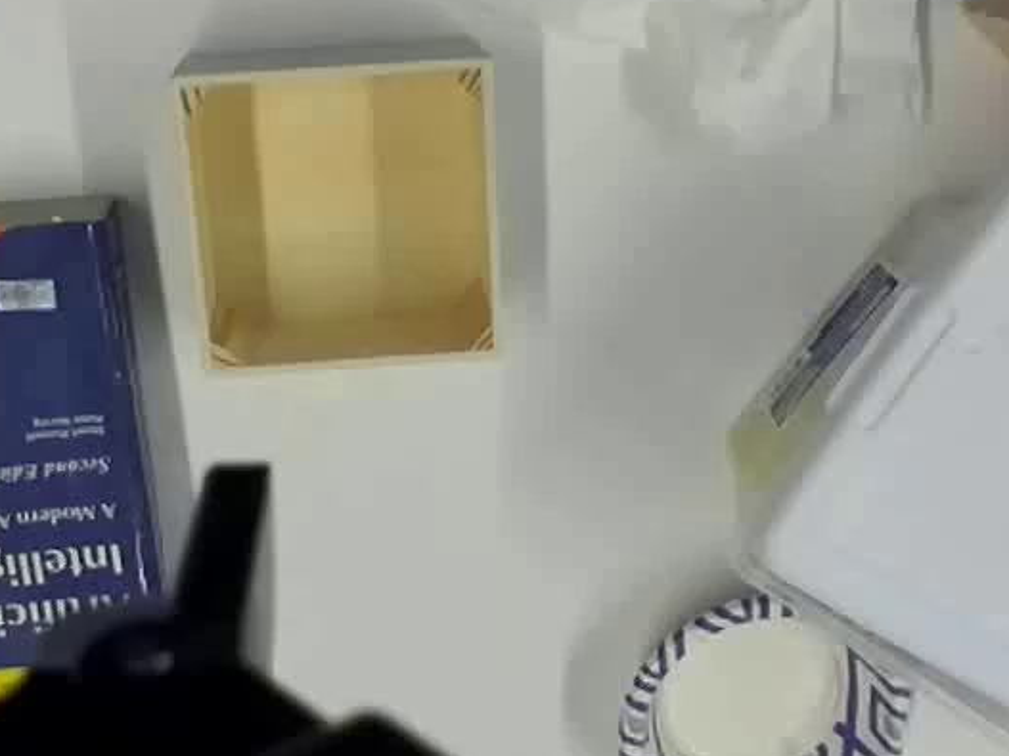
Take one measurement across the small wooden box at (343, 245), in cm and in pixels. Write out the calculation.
Real size ≈ 13.9 cm
Endpoints: (331, 48), (351, 362)
Size in the image = sqrt((351 - 331)^2 + (362 - 48)^2) = 315 px
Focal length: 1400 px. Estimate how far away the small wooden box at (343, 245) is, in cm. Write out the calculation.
Depth = focal length * real size / size in the image = 1400 * 13.9 / 315 = 61.8 cm
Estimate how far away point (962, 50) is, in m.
0.644
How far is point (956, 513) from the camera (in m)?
0.580
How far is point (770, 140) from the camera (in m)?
0.610
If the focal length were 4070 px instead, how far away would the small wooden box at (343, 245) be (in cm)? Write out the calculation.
Depth = focal length * real size / size in the image = 4070 * 13.9 / 315 = 179.6 cm
